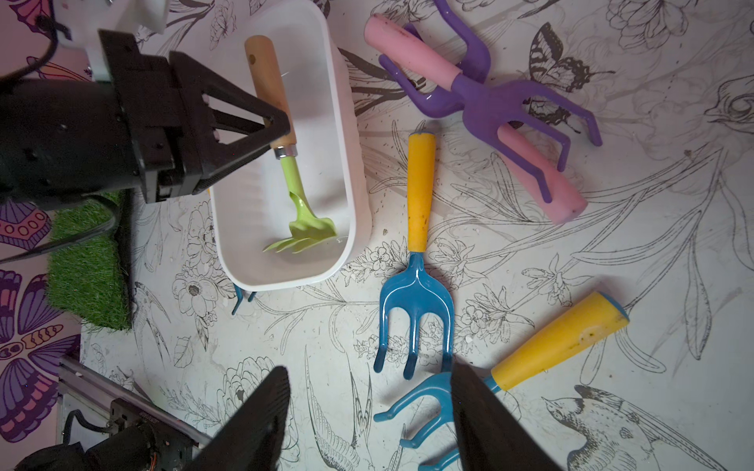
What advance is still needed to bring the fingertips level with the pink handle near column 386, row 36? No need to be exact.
Only counting the approach direction, the pink handle near column 386, row 36 is forward of the fingertip plane by 22 cm.
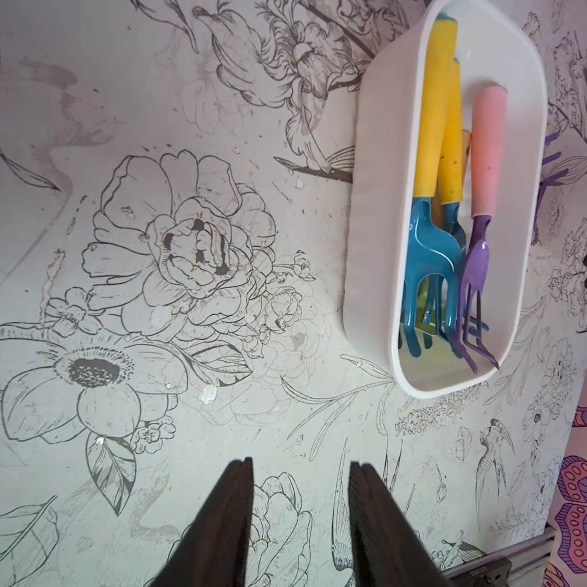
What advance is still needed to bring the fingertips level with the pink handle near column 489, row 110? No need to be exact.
Only counting the approach direction, the pink handle near column 489, row 110 is forward of the fingertip plane by 25 cm.
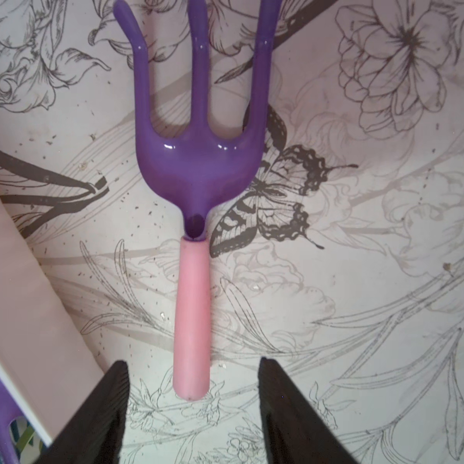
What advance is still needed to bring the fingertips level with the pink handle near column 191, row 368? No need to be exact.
Only counting the approach direction, the pink handle near column 191, row 368 is forward of the fingertip plane by 5 cm.
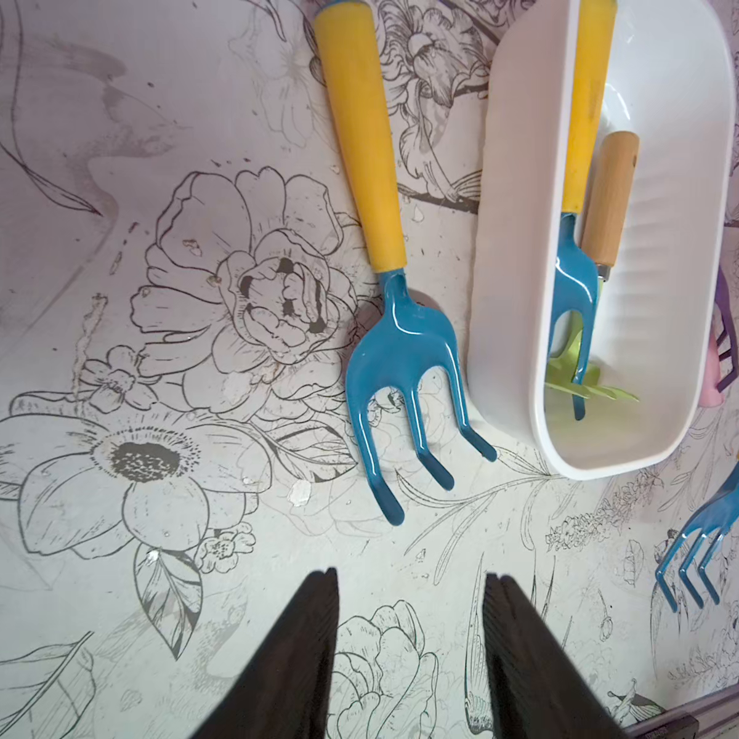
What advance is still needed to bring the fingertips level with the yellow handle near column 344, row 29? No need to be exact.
Only counting the approach direction, the yellow handle near column 344, row 29 is forward of the fingertip plane by 14 cm.
